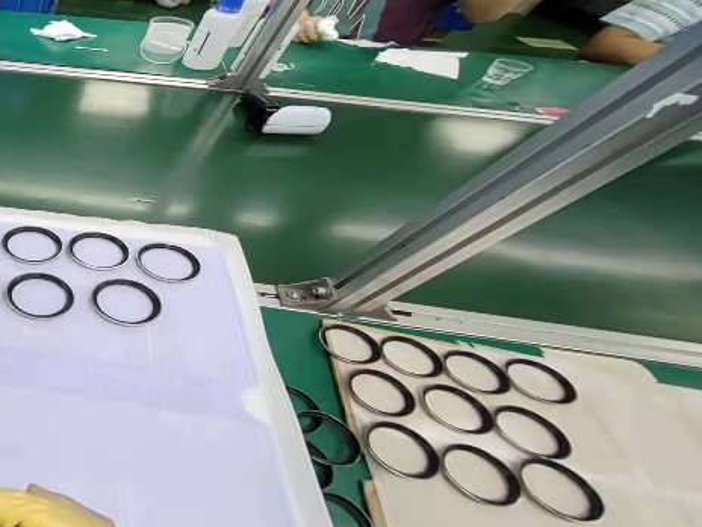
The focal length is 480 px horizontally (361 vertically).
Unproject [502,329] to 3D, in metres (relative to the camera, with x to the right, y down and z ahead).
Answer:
(0.144, 0.094, 0.803)

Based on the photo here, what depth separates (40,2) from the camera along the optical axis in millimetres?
1226

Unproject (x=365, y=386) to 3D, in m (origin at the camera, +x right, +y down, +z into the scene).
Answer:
(0.015, 0.156, 0.611)

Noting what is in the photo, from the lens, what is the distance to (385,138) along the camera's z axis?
2126mm

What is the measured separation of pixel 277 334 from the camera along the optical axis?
622 millimetres

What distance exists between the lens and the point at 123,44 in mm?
1033

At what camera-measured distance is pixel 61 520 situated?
0.564ft

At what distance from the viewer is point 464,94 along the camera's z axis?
1473 mm

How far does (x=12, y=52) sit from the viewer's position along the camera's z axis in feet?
2.768

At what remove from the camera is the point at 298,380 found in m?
0.584

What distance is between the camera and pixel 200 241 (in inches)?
18.97
